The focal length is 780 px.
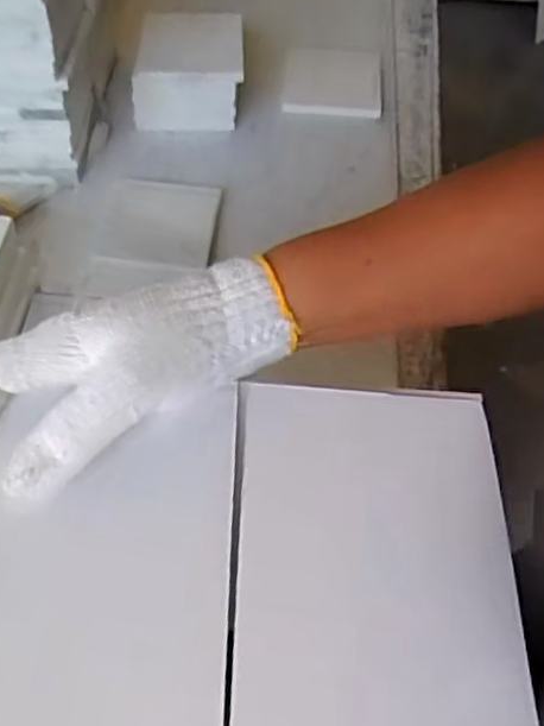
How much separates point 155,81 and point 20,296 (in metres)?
0.240

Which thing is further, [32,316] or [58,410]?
[32,316]

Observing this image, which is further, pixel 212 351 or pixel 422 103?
pixel 422 103

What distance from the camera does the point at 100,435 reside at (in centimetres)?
31.2

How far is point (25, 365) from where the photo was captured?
0.326 meters

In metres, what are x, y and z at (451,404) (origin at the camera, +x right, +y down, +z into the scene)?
(0.078, 0.017, 0.355)

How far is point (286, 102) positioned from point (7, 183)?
0.292m

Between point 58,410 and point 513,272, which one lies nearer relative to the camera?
point 58,410

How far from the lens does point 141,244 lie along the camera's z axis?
2.158 ft

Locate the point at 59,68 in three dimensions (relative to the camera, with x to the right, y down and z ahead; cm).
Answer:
(-17.3, -24.1, 60.3)

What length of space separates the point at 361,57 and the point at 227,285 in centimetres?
58.0

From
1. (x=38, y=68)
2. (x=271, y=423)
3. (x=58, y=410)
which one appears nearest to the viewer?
(x=58, y=410)

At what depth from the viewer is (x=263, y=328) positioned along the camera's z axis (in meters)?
0.338

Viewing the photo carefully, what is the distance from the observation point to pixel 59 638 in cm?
31.6

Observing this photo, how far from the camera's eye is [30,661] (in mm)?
314

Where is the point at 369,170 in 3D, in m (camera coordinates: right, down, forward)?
(0.091, -0.182, 0.729)

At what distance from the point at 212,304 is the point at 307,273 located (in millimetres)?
53

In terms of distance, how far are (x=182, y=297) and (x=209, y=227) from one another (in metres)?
0.368

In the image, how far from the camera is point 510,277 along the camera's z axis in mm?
379

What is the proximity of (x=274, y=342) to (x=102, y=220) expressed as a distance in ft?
1.213

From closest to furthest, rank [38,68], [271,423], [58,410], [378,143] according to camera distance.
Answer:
[58,410]
[271,423]
[38,68]
[378,143]

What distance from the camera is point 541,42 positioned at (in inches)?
84.95

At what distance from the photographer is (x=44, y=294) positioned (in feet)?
2.106
